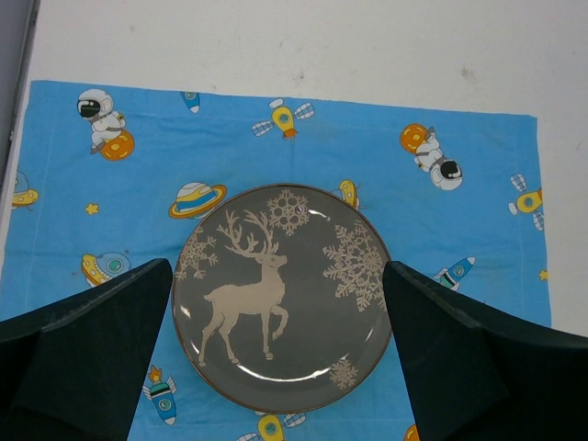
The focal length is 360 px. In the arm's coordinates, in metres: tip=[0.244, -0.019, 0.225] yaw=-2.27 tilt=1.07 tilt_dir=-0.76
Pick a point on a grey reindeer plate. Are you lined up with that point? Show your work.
Grey reindeer plate: at (280, 317)
Spot straight below the gripper: (264, 281)
Gap right in the image ≈ 0.016 m
Gap up in the image ≈ -0.034 m
Image right, in the arm's axes = (cos(yaw), sin(yaw)) = (cos(-2.27), sin(-2.27)) = (-0.644, -0.765)
Image up, in the arm's axes = (-sin(yaw), cos(yaw)) = (0.765, -0.644)
Move = gap right · image right + gap up · image up = 0.016 · (-0.644, -0.765) + (-0.034) · (0.765, -0.644) = (-0.036, 0.010) m
Target = tip + move = (0.244, -0.019) + (-0.036, 0.010) = (0.208, -0.009) m
Distance to move = √((-0.036)² + 0.010²) = 0.037 m
Lined up (within 0.02 m)? 0.037 ≥ 0.02, so no
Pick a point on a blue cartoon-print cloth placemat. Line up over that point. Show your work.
Blue cartoon-print cloth placemat: at (117, 160)
Spot straight below the gripper: (264, 281)
Gap right in the image ≈ -0.151 m
Gap up in the image ≈ 0.120 m
Image right, in the arm's axes = (cos(yaw), sin(yaw)) = (cos(-2.27), sin(-2.27)) = (-0.644, -0.765)
Image up, in the arm's axes = (-sin(yaw), cos(yaw)) = (0.765, -0.644)
Move = gap right · image right + gap up · image up = -0.151 · (-0.644, -0.765) + 0.120 · (0.765, -0.644) = (0.189, 0.038) m
Target = tip + move = (0.244, -0.019) + (0.189, 0.038) = (0.433, 0.019) m
Distance to move = √(0.189² + 0.038²) = 0.193 m
Lined up before moving (within 0.02 m)? 0.193 ≥ 0.02, so no
